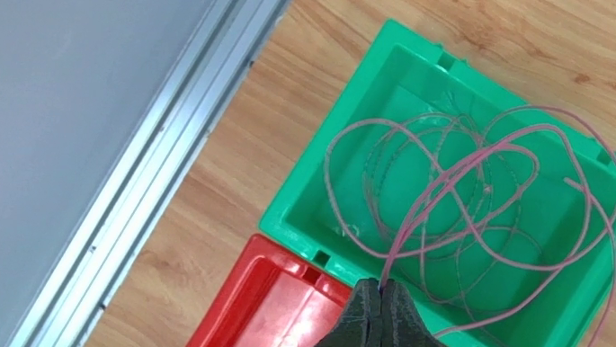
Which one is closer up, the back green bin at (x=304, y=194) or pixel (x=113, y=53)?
back green bin at (x=304, y=194)
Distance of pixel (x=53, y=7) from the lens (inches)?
11.6
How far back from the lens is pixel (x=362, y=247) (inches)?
13.6
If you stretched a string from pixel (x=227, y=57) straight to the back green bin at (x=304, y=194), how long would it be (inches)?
5.8
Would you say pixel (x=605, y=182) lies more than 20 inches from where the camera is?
No
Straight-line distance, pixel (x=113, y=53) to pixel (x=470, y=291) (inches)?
9.9
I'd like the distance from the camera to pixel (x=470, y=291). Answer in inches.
13.5
